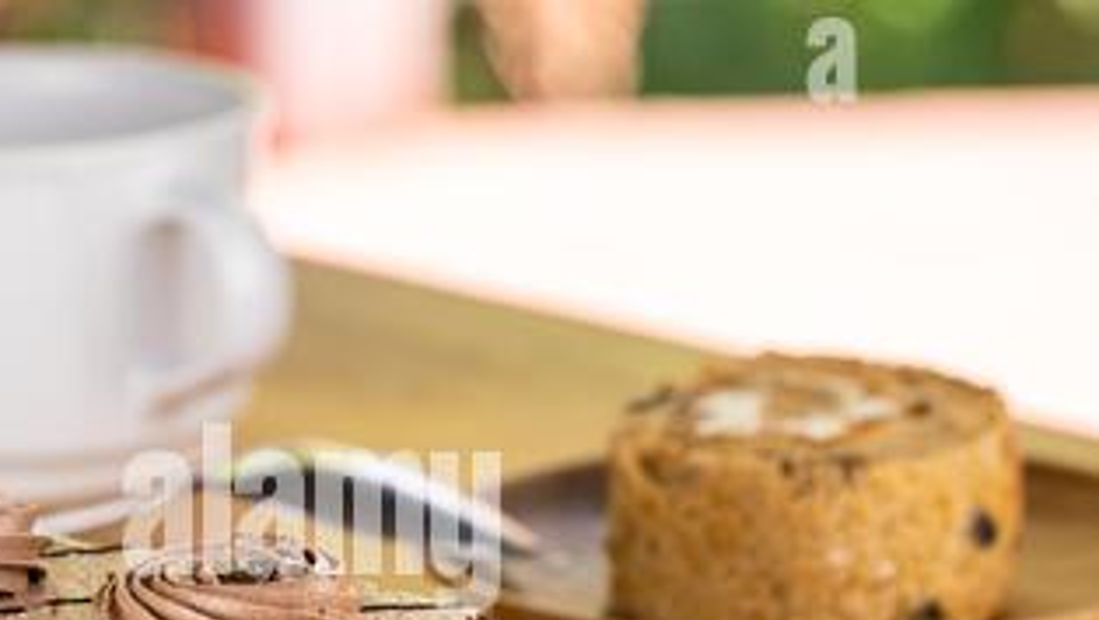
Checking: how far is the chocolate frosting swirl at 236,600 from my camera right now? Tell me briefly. Maybe 66 cm.
